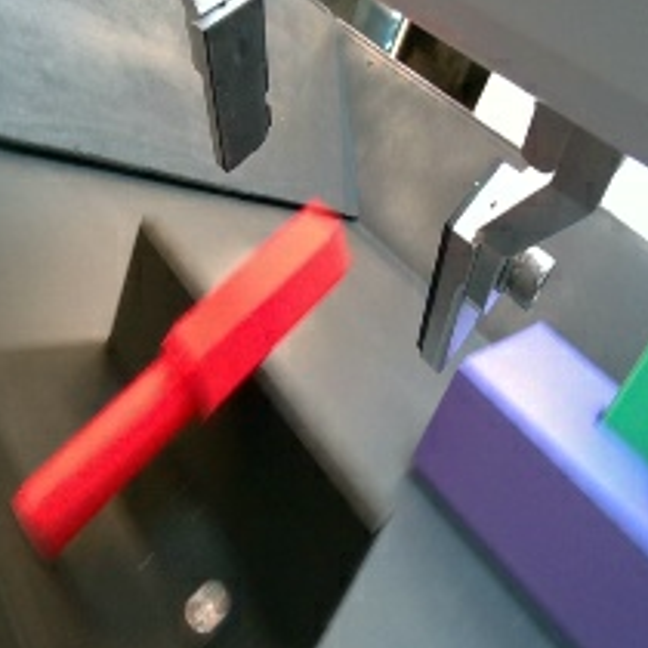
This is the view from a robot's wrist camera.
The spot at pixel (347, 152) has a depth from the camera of 597 mm.
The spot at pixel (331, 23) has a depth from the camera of 613 mm.
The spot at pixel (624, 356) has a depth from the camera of 464 mm.
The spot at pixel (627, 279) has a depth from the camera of 466 mm.
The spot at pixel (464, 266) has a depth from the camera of 100 mm.
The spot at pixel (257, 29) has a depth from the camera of 146 mm.
